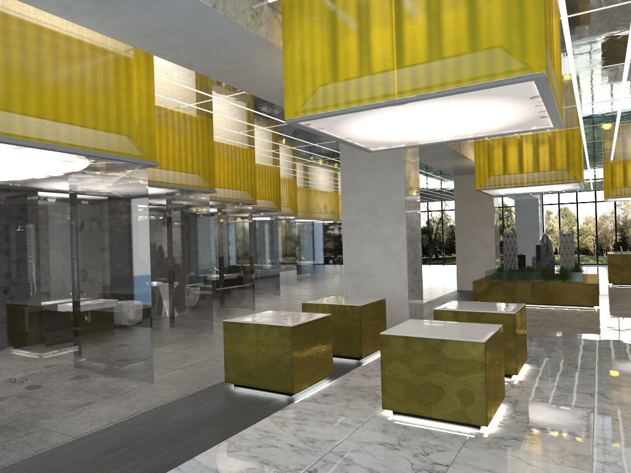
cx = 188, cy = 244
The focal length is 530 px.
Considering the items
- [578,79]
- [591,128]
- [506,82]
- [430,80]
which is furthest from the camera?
[591,128]

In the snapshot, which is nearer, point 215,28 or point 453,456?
point 453,456

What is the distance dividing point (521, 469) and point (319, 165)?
19.5m

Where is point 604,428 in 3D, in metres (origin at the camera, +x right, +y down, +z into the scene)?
(5.22, 2.31, 6.60)

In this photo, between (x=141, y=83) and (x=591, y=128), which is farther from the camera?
(x=591, y=128)

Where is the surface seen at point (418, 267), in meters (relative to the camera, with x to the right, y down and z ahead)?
(5.99, 0.60, 13.64)

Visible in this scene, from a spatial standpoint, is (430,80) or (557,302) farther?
(557,302)

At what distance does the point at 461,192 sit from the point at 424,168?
7.13ft

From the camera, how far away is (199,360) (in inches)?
436

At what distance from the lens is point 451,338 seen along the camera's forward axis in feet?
22.1

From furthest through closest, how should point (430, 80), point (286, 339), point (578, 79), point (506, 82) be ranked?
point (578, 79)
point (286, 339)
point (430, 80)
point (506, 82)

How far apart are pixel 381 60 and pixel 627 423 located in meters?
5.61

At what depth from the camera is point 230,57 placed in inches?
325

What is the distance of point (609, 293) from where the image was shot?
70.8 ft

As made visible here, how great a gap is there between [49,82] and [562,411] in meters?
8.52

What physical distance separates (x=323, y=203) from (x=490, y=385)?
29689 mm

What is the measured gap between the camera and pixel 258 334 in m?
8.47

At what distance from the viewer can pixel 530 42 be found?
5.63m

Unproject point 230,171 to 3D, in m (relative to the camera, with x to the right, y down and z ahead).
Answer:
(1.46, -2.50, 17.99)

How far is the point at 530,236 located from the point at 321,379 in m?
41.3

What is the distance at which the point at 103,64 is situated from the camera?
27.5 feet

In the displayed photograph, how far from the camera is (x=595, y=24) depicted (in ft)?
28.5

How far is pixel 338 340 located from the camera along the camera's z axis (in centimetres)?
1075
